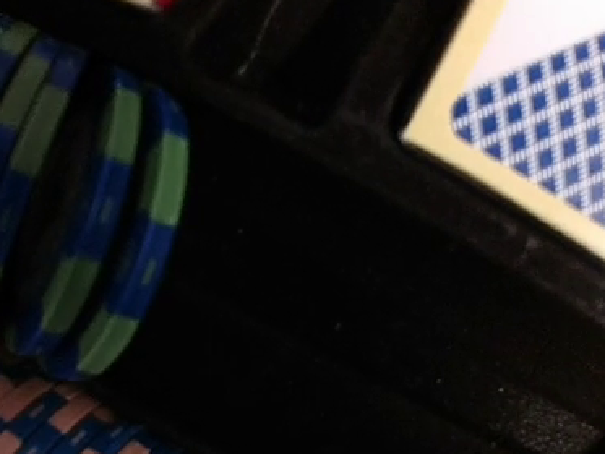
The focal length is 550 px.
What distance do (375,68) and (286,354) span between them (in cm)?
3.8

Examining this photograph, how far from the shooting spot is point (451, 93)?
6.0cm

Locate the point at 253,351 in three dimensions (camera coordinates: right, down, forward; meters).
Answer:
(-0.006, 0.016, 0.071)

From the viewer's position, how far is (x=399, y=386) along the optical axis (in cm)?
7.0

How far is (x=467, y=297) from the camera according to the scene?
0.067m

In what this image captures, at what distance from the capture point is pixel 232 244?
0.228ft

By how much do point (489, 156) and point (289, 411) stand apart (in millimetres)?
42

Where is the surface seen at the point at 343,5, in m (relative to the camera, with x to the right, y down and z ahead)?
(0.005, -0.027, 0.064)

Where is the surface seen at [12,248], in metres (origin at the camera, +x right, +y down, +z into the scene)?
(-0.031, 0.002, 0.054)

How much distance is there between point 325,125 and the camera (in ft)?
0.219

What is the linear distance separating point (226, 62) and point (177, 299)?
3.1 centimetres

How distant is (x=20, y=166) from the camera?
2.04 inches

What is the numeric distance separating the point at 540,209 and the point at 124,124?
0.048 metres

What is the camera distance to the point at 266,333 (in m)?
0.071

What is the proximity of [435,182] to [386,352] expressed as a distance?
0.023 m

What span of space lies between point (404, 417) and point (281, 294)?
0.024m

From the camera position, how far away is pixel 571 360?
6.6 centimetres

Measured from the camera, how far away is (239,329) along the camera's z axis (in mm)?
71
